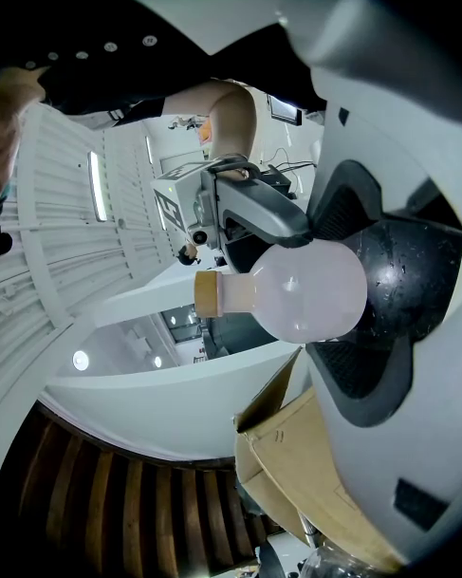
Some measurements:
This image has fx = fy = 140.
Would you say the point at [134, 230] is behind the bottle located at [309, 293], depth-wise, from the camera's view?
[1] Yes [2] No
[1]
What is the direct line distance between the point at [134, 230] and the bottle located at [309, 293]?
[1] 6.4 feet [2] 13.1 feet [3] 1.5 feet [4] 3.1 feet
[2]
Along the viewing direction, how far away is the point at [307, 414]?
0.5 feet
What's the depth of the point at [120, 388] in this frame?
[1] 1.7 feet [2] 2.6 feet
[1]
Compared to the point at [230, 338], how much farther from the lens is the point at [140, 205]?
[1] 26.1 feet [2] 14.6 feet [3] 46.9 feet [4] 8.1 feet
[4]
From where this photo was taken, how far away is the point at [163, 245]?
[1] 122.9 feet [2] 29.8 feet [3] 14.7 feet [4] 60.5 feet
[3]
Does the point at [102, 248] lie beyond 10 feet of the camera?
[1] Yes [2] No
[2]
